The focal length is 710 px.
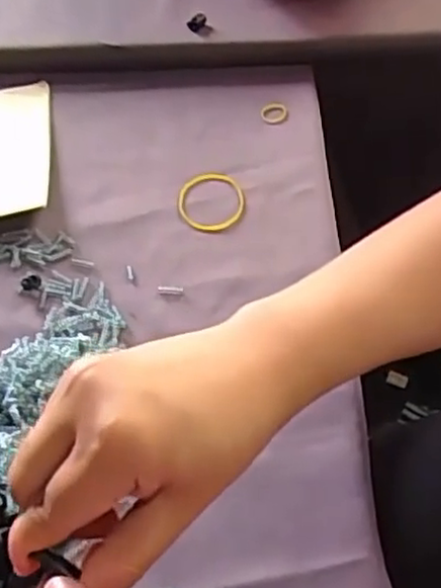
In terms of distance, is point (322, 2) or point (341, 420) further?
point (322, 2)

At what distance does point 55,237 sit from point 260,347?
0.712ft

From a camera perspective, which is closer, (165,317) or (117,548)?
(117,548)

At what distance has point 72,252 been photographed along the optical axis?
17.94 inches

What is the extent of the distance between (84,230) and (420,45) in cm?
30.4

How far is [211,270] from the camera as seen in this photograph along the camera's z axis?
1.454 ft

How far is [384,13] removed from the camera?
551mm

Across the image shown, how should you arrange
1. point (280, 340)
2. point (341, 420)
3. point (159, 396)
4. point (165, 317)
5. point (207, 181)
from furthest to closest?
point (207, 181) → point (165, 317) → point (341, 420) → point (280, 340) → point (159, 396)

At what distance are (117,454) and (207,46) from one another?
0.39 meters

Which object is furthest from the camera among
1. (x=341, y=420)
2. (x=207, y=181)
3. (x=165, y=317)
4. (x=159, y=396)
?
(x=207, y=181)

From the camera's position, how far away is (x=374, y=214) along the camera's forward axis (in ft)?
2.14

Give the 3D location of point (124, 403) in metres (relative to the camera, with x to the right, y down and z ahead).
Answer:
(-0.034, 0.038, 0.253)

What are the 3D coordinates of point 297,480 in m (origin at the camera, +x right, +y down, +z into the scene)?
(0.040, 0.097, 0.371)

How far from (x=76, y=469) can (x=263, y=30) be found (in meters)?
0.41

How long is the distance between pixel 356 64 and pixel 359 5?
49mm

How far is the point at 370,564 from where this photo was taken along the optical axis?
33.9cm

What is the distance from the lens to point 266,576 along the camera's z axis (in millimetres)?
340

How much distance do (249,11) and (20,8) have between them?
18.8cm

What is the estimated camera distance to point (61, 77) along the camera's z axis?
1.804 feet

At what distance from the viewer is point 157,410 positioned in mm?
256

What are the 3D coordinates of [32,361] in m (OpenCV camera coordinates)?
(-0.102, 0.037, 0.394)

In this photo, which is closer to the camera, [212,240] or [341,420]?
[341,420]

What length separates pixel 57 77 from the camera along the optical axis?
55.1cm
